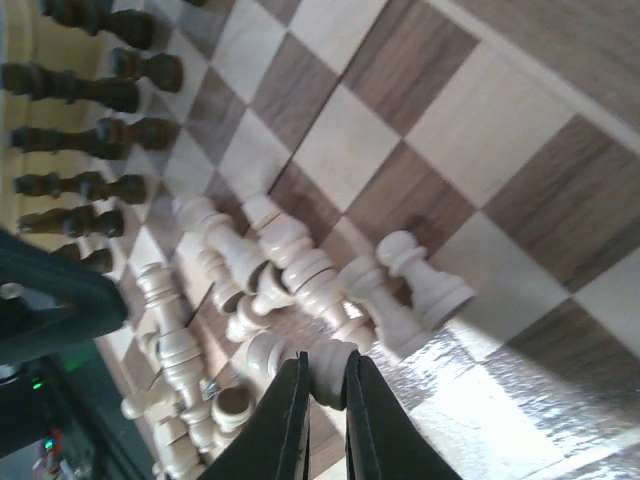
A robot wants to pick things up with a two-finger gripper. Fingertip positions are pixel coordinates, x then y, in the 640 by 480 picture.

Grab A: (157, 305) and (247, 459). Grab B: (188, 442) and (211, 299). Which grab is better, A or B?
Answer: A

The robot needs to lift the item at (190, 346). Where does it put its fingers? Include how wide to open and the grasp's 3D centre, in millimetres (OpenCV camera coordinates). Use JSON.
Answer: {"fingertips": [[154, 324], [267, 383]], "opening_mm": 81, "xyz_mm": [-52, 50, 180]}

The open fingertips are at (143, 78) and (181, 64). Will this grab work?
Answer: Yes

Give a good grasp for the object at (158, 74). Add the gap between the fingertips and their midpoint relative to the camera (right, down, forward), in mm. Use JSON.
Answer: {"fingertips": [[142, 82], [183, 60]], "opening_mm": 32, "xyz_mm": [-66, -72, 167]}

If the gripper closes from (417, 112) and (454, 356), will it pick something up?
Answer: No

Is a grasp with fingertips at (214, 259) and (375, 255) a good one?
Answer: No

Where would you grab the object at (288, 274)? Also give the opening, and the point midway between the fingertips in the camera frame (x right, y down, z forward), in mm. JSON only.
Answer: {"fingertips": [[287, 154], [321, 348]], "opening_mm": 68, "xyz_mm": [-4, 4, 135]}

